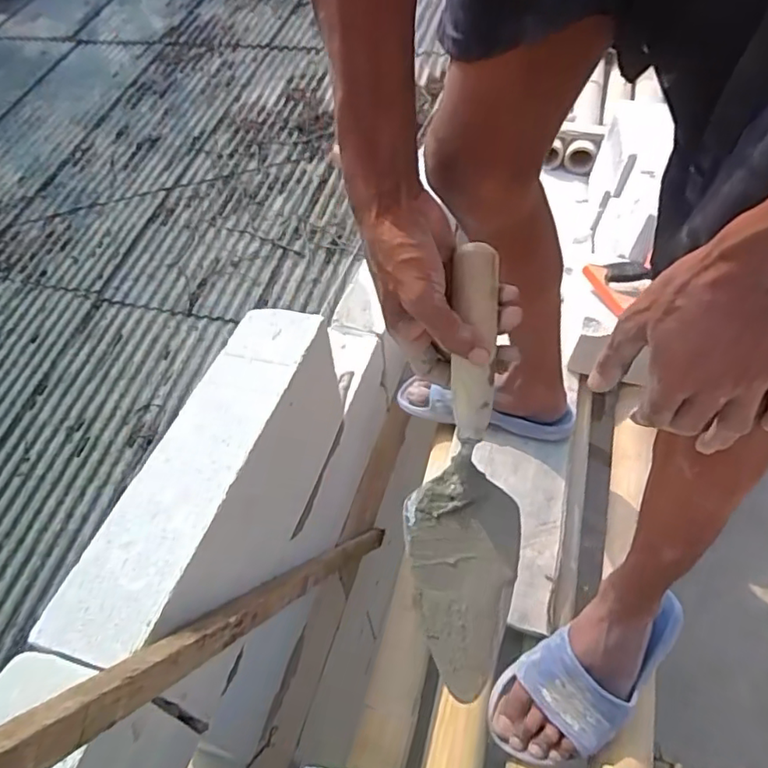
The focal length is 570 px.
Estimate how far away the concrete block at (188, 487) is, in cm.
63.1
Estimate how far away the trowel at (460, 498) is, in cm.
41.0
